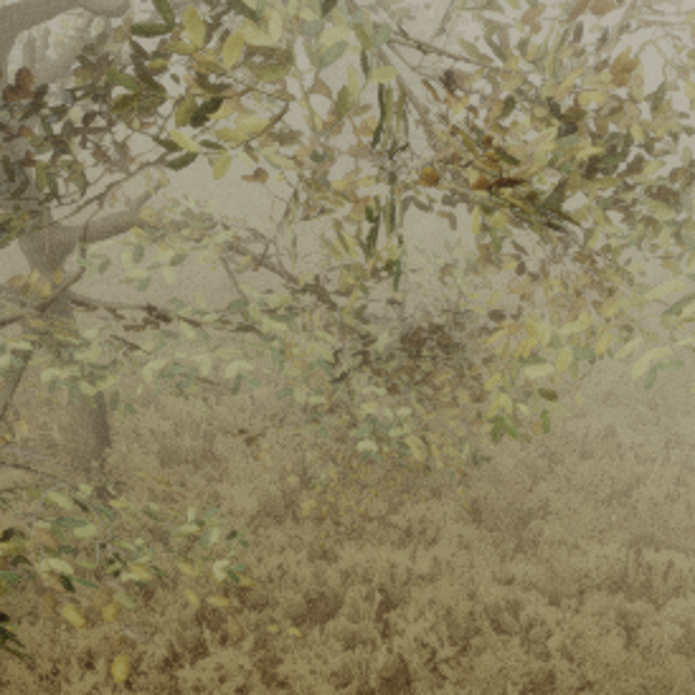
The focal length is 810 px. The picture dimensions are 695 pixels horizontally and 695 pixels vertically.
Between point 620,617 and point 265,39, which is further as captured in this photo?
point 620,617

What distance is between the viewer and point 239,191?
17.9 metres

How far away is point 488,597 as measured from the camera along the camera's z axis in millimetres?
7336

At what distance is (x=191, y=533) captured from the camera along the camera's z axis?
5533 millimetres

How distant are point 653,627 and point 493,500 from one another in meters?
2.28

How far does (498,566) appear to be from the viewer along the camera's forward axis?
7.75m

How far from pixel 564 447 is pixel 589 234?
542 centimetres

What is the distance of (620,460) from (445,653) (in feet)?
12.6

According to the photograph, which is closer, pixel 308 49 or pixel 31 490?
pixel 308 49

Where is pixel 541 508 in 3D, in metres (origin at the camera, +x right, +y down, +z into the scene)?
(2.22, 1.85, 8.86)

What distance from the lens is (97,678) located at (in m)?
6.32

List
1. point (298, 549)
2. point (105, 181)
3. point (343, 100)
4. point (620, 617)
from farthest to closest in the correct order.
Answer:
point (105, 181), point (298, 549), point (620, 617), point (343, 100)

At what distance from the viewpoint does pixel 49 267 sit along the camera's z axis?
25.7ft

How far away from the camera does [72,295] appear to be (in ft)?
24.0

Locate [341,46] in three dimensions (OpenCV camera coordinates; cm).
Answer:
(1, -126, 369)

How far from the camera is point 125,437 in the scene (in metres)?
8.88

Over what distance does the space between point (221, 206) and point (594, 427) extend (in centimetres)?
941

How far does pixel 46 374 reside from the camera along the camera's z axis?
5.76m

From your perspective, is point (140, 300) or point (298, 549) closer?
point (298, 549)

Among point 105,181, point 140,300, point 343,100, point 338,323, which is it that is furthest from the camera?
point 105,181

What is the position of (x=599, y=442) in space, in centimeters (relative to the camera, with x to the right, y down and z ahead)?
(308, 117, 945)

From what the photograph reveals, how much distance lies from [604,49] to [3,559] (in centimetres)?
421

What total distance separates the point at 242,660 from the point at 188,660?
0.81 meters
